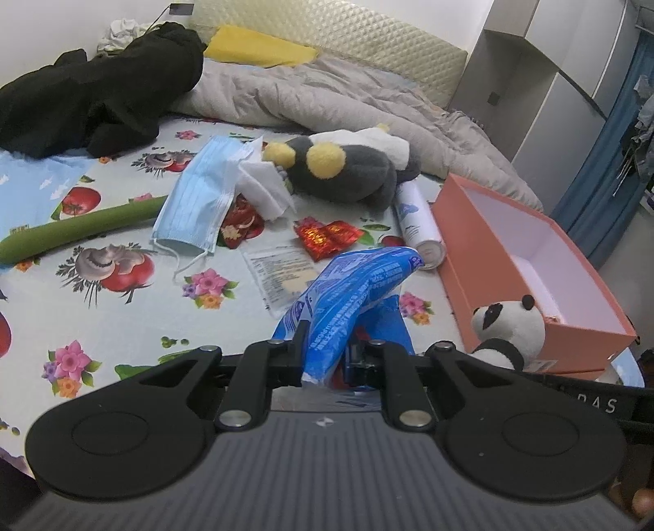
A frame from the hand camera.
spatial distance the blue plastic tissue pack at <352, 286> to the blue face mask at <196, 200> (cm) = 28
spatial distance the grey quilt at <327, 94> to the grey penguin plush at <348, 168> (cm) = 43
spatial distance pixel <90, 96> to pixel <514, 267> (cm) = 71
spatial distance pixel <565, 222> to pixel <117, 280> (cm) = 277
